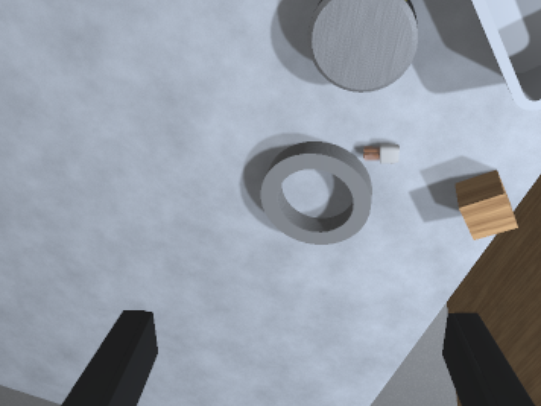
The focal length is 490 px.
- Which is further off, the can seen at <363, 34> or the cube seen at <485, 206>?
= cube
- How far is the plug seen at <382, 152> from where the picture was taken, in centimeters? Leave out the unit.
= 44.5
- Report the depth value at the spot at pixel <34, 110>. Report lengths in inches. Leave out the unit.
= 20.4
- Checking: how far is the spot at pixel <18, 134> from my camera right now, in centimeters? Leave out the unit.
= 54.1
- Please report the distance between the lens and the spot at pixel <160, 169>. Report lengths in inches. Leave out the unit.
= 20.8
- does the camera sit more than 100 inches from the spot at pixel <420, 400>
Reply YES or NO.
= NO
